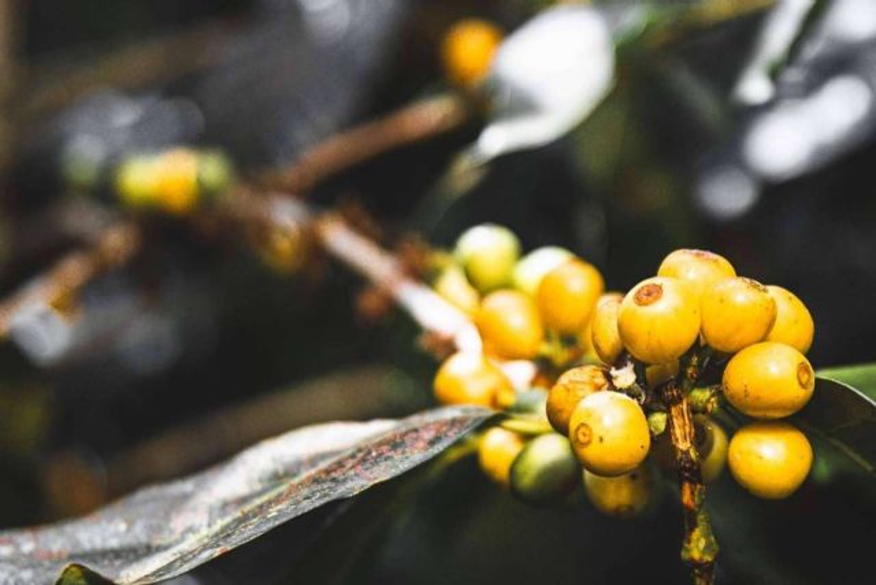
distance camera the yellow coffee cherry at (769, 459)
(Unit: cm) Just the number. 24.0
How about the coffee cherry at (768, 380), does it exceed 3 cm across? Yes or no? No.
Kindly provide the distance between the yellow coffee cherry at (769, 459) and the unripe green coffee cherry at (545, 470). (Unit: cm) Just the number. 3.9
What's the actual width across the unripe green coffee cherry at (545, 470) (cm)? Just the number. 1.3
